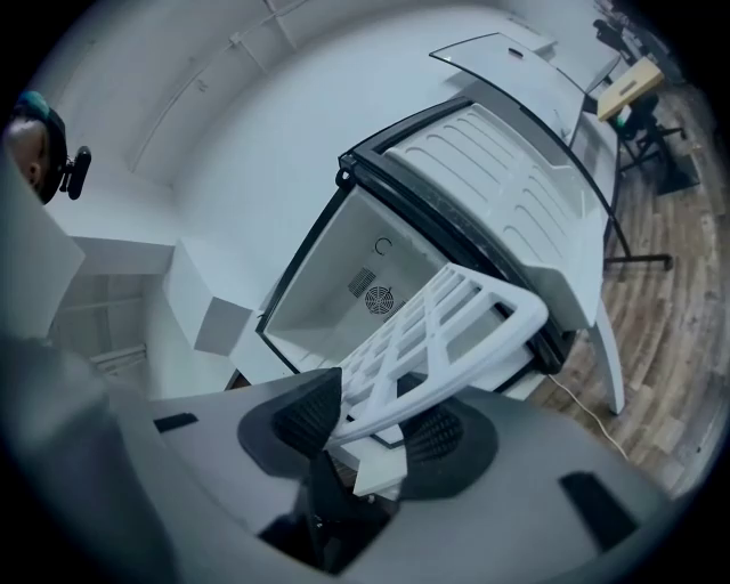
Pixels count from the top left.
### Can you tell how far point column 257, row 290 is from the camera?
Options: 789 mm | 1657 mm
789 mm

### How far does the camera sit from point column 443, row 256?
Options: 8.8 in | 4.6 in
8.8 in

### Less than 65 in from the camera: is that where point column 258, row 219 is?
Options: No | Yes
Yes

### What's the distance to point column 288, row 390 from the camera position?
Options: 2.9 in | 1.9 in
2.9 in

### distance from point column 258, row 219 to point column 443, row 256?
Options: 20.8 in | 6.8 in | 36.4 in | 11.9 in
36.4 in

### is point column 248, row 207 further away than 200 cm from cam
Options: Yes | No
No

